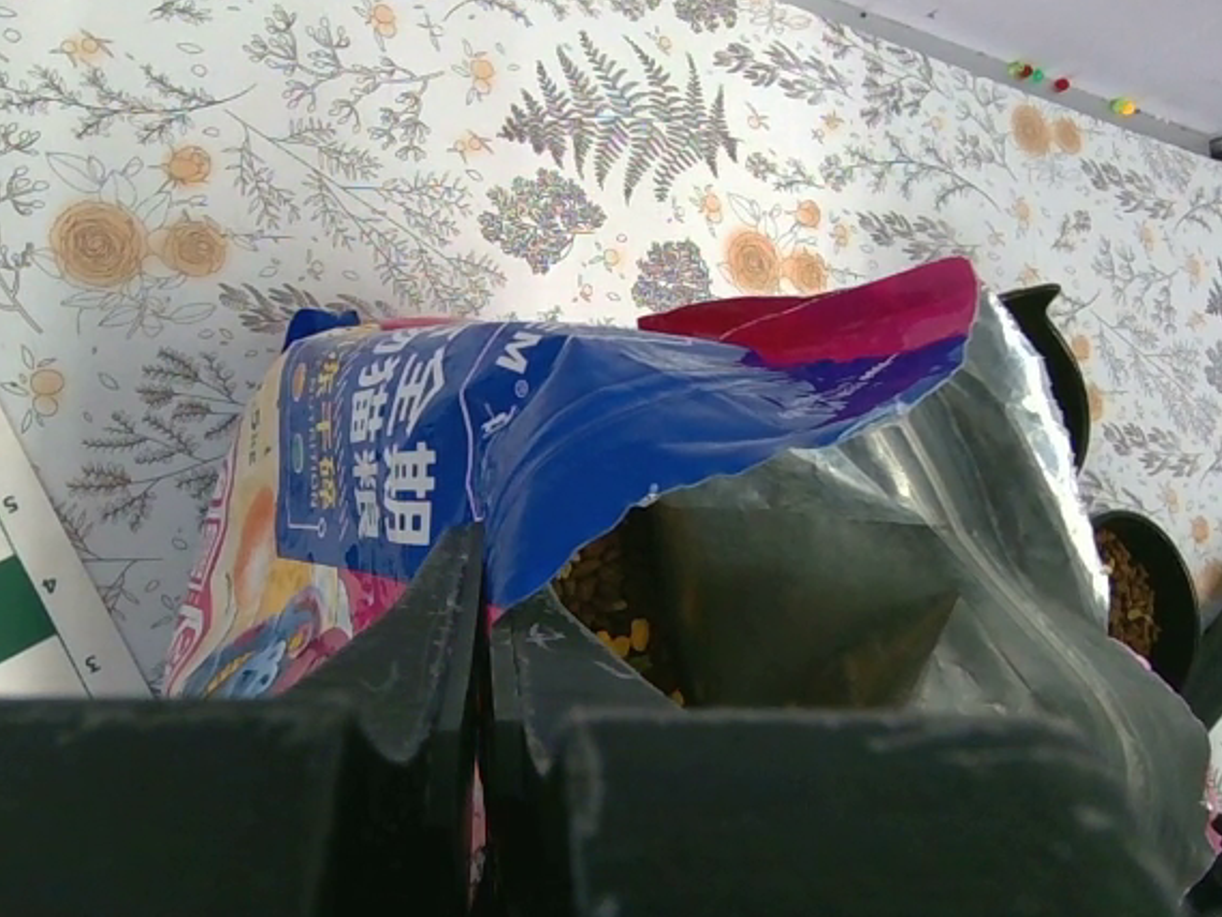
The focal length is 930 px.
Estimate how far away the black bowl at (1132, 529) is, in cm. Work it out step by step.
True size ≈ 10.9 cm
Edges: (1125, 511), (1190, 668)
Size in pixels = √((1190 - 1125)² + (668 - 511)²) = 170 px
Depth = focal length · true size / size in pixels = 930 · 10.9 / 170 = 59.6 cm
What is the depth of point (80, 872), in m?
0.030
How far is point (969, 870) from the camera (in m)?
0.030
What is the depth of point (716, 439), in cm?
13.2
